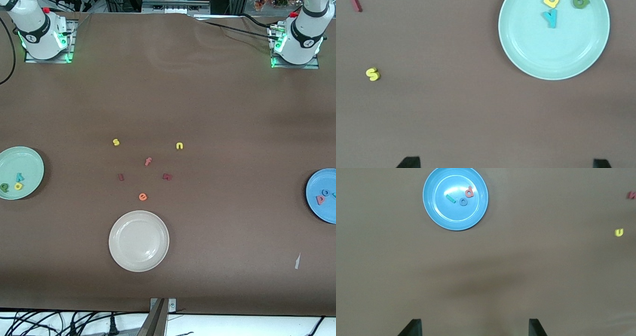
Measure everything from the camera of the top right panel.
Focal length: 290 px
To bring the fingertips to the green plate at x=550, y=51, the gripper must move 6 cm to the right, 3 cm up and 40 cm forward.
